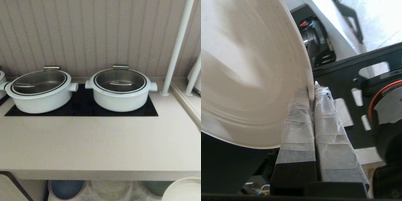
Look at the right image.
Looking through the camera, the surface at column 391, row 37 is about 0.970 meters away.
The surface at column 393, row 53 appears at a camera distance of 0.220 meters.
Depth comparison of the surface at column 365, row 97 and the surface at column 378, row 24: the farther is the surface at column 378, row 24.
The surface at column 396, row 28 sits 0.939 meters from the camera.
The segment joining the surface at column 390, row 22 and the surface at column 396, row 28 has a length of 0.046 meters.
The surface at column 390, row 22 has a depth from the camera of 0.928 meters.
A straight line from the surface at column 365, row 97 to the surface at column 378, row 24 would be 0.864 meters long.
